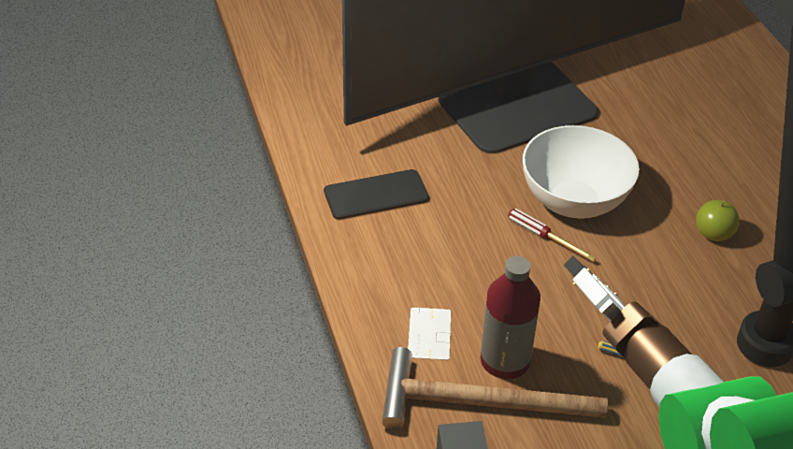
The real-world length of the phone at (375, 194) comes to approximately 0.14 m.
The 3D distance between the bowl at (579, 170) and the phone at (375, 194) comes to 0.31 m.
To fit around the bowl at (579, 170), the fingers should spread 0.16 m.
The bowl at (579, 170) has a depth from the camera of 1.78 m.
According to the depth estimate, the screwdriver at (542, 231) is 1.68 m from the camera.
